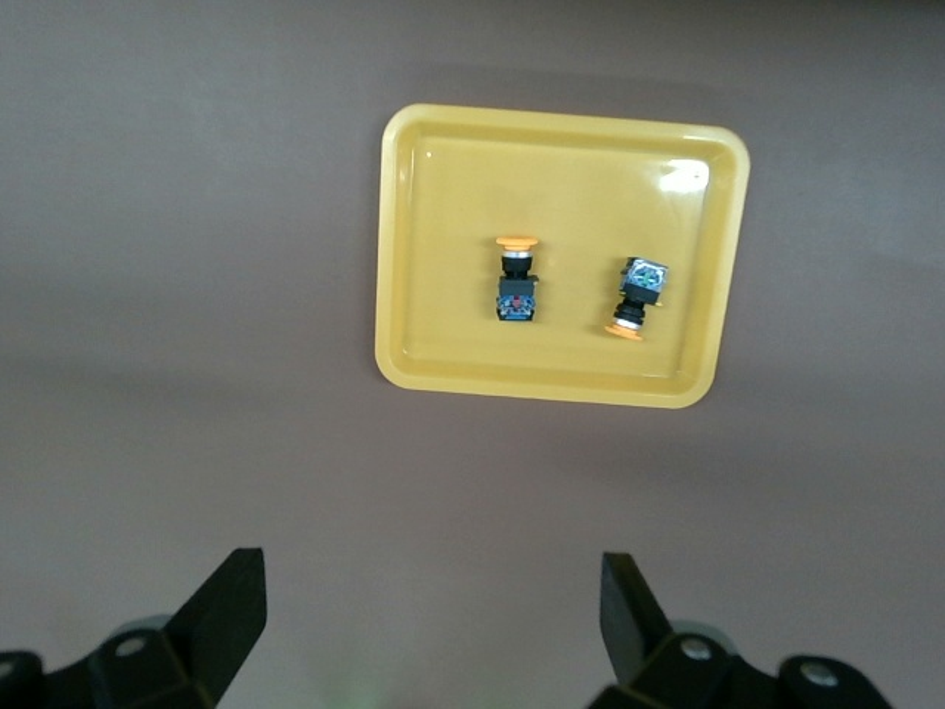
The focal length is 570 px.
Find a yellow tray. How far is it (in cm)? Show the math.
Position in the image: (609, 191)
Opposite edges: (379, 243), (731, 270)
Apparent span = √((731 - 379)² + (270 - 243)²) = 353 px
True span ≈ 33.4 cm
Distance from the camera = focal length · true span / apparent span = 570 · 33.4 / 353 = 53.9 cm
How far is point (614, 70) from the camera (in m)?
0.522
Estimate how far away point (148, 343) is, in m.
0.587
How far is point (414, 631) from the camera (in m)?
0.661
